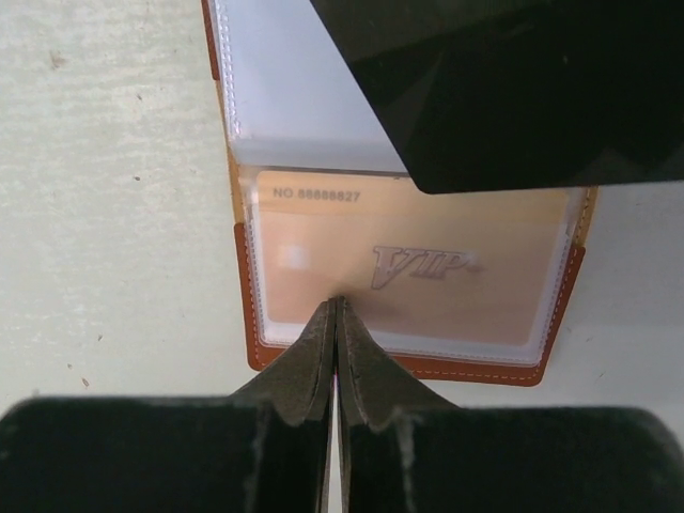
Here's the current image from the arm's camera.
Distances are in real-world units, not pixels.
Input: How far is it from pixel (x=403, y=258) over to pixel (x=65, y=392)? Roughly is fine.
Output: Approx. 6 in.
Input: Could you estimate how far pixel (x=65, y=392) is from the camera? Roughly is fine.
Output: Approx. 7 in.
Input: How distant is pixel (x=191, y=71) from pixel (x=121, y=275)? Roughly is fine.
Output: Approx. 3 in.
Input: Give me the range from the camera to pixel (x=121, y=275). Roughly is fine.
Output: Approx. 6 in.
